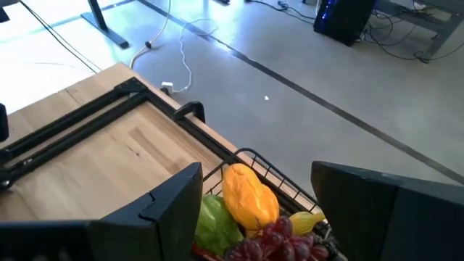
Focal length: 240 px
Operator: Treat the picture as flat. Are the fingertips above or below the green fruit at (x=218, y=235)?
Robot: In the picture, the fingertips are above the green fruit at (x=218, y=235).
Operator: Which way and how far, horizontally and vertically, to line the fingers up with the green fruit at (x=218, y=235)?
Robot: Go 1.4 inches to the left and 7.0 inches down.
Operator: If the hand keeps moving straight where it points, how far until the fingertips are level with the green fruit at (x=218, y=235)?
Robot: About 5.6 inches, forward only.
